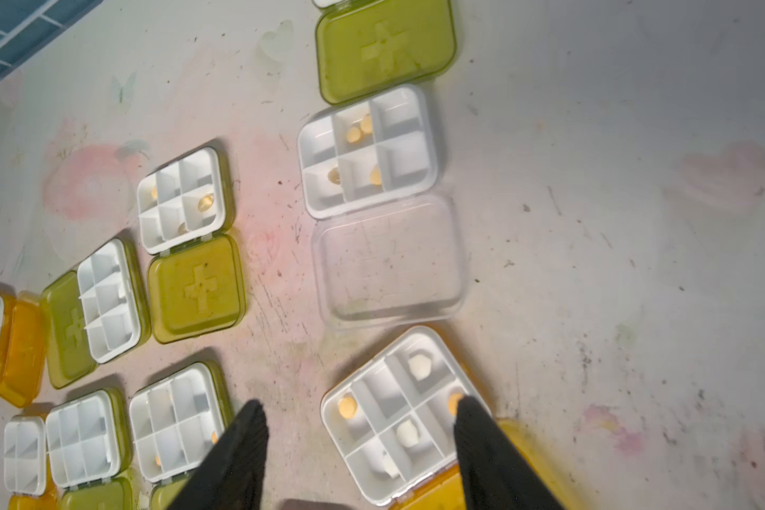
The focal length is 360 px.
### Give me the side offset to the green lid located at [384, 39], measured from the fingertips. [cm]
Right: 2.3 centimetres.

### need the TCP aimed at the green lid located at [384, 39], camera frame up or down?
Up.

